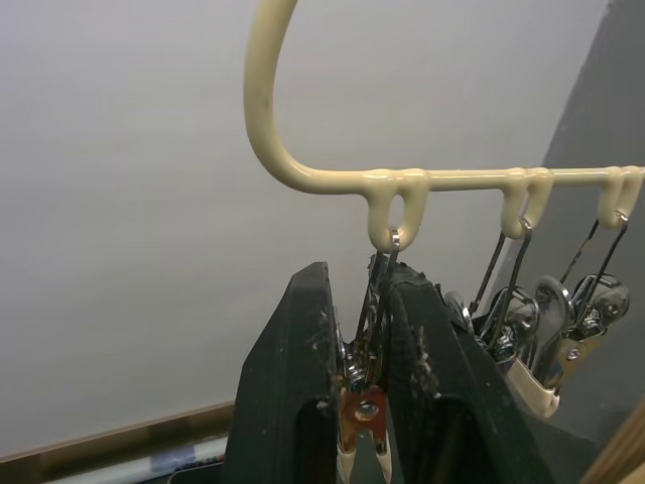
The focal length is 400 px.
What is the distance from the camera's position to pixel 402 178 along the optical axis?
88mm

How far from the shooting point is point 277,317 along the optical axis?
2.95 inches

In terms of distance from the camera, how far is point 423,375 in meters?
0.06

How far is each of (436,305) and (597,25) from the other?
1030mm

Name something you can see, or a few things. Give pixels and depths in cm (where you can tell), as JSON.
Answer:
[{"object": "clip hanger", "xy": [301, 170]}, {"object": "end silver clip", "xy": [369, 349], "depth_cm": 9.0}]

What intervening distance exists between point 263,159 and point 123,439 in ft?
3.27

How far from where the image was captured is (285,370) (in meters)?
0.06

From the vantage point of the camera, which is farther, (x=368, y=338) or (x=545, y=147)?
(x=545, y=147)

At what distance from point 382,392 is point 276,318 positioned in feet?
0.12

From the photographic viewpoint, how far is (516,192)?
0.335ft

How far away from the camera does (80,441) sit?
2.690ft

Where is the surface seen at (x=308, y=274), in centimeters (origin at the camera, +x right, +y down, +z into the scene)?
(-0.2, 0.7, 8.6)

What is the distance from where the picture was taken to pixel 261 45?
0.06 meters

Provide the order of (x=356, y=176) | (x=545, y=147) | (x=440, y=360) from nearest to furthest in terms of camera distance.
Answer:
(x=440, y=360)
(x=356, y=176)
(x=545, y=147)

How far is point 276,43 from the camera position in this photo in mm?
65

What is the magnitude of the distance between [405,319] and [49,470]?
104.9 cm

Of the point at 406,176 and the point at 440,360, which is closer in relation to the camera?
the point at 440,360

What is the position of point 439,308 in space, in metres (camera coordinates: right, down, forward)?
(0.023, 0.013, 0.075)
